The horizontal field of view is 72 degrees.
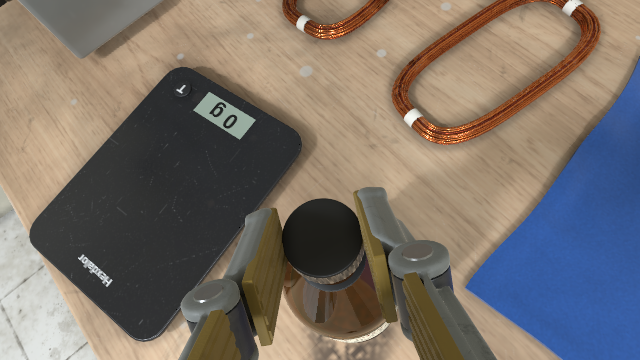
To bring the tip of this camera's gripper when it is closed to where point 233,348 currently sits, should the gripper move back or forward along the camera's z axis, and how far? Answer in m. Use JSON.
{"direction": "back", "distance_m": 0.048}

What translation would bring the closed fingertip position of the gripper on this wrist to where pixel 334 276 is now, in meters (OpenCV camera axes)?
(0.006, 0.014, 0.005)

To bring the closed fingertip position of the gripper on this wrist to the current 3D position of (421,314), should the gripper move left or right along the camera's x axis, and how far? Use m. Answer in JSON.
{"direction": "right", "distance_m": 0.023}

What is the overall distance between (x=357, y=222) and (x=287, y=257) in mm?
32

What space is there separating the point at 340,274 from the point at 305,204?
33 mm

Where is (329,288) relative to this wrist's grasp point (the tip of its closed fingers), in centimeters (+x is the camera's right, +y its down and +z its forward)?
(0.4, 2.7, 3.8)

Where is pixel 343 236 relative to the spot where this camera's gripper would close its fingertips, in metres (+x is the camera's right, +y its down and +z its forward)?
(0.009, -0.002, 0.008)

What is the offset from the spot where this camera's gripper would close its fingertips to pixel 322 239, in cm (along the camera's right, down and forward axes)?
(0.1, 0.0, 0.9)

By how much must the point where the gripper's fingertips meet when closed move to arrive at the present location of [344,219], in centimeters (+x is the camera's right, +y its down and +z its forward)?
(1.0, -0.9, 1.1)

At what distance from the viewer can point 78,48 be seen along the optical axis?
45.5 centimetres

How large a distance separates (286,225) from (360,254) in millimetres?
33

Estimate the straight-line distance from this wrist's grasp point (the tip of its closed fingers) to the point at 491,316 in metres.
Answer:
0.22

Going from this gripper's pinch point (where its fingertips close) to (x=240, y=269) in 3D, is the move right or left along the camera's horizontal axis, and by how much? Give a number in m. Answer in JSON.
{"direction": "left", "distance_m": 0.025}

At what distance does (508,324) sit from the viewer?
33.0 centimetres

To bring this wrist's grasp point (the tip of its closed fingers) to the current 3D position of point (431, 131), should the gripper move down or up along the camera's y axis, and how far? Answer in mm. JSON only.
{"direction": "up", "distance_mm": 67}

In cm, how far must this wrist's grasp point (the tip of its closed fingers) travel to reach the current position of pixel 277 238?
1.7

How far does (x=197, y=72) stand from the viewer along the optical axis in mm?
439

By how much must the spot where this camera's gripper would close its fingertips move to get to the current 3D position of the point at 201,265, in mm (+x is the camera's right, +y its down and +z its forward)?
(-98, 46, 192)

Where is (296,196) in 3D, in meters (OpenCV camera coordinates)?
(-0.021, 0.015, 0.393)

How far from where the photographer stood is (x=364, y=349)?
1.108 ft
